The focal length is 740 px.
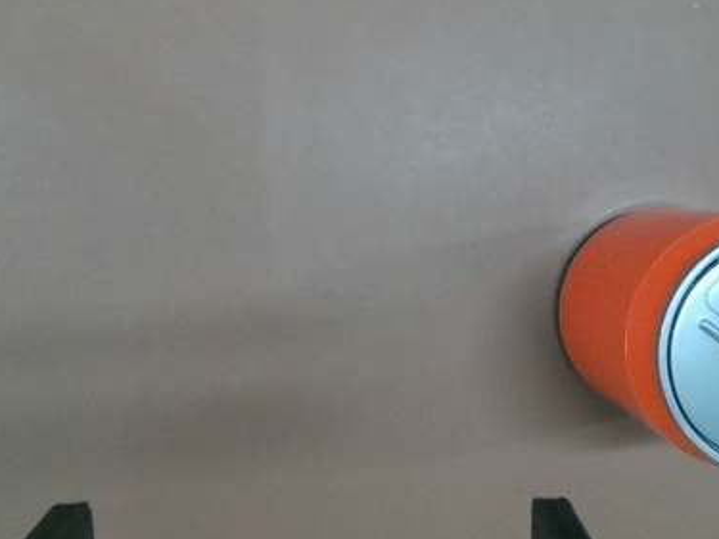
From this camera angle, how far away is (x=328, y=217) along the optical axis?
0.668m

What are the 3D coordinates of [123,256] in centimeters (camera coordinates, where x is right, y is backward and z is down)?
(-21.3, -67.1, -1.2)

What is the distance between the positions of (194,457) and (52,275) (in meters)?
0.211

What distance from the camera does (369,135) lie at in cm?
66.0

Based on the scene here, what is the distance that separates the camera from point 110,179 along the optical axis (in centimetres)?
66.4

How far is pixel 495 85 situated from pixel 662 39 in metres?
0.155

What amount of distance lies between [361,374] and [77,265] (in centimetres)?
27.6

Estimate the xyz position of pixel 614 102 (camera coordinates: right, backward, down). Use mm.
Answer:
(229, -657, -150)

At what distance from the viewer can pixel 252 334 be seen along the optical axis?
0.679 m

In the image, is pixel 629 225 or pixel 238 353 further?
pixel 238 353

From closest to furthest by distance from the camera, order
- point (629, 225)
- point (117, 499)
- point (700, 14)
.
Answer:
point (629, 225) < point (700, 14) < point (117, 499)

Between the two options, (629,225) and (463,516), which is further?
(463,516)

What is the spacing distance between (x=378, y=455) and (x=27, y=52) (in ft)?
1.582

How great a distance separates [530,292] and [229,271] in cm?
27.3

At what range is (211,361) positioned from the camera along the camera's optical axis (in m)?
0.682

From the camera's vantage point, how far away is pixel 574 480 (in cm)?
69.4

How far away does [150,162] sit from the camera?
663 mm

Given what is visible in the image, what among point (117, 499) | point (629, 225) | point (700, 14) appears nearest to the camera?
point (629, 225)

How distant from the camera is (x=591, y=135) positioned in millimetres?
660

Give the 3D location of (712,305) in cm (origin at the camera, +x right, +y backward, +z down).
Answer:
(22.7, -47.5, 2.3)

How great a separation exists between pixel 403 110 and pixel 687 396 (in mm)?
334

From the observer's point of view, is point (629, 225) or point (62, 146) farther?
point (62, 146)

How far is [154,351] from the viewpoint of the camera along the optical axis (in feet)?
2.232
